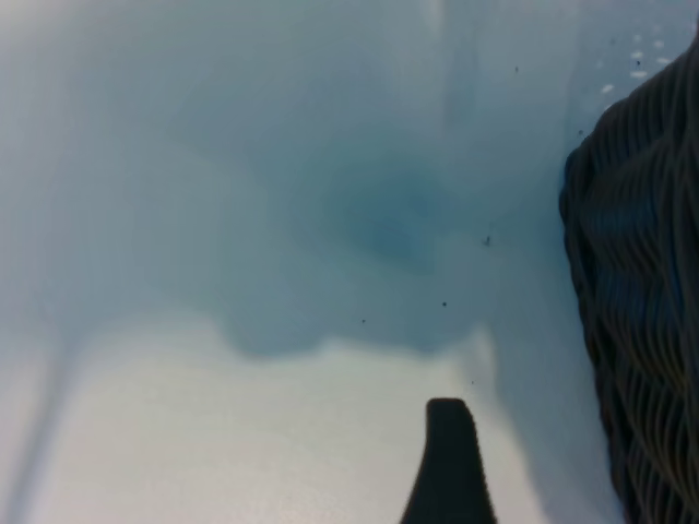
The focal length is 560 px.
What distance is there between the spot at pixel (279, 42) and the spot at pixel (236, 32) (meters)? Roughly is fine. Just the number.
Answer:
0.01
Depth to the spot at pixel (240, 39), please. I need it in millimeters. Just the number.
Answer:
133
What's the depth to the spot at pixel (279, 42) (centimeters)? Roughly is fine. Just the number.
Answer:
13
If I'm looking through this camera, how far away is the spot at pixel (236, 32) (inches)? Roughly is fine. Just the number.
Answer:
5
